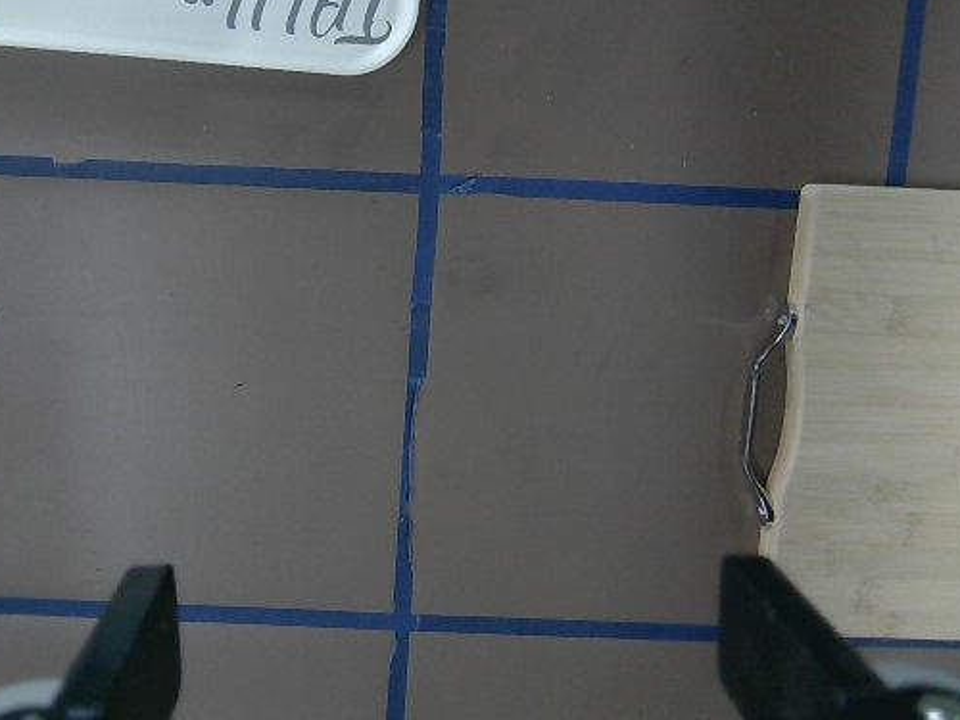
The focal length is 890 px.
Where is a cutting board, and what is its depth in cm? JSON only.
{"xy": [878, 480], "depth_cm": 45.9}
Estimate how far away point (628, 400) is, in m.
0.467
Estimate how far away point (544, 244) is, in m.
0.455
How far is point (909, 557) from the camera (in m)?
0.465
